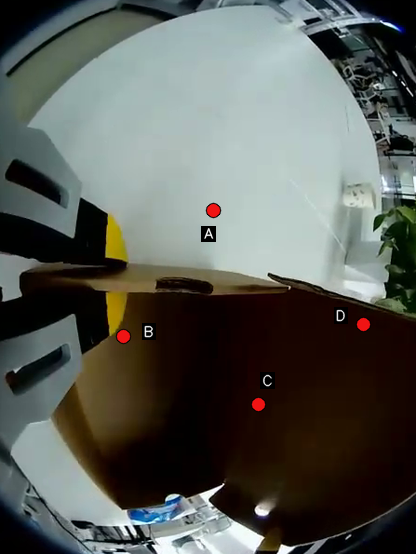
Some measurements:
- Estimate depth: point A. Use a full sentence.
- The distance from the camera to point A is 7.5 inches.
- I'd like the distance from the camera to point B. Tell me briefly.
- The depth of point B is 6.2 inches.
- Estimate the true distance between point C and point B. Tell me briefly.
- Point C and point B are 5.4 inches apart.
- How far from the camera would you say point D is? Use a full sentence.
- Point D has a depth from the camera of 3.6 inches.
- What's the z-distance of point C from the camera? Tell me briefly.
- The scene depth at point C is 5.8 inches.
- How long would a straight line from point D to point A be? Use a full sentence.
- Going straight from point D to point A covers 6.6 inches.
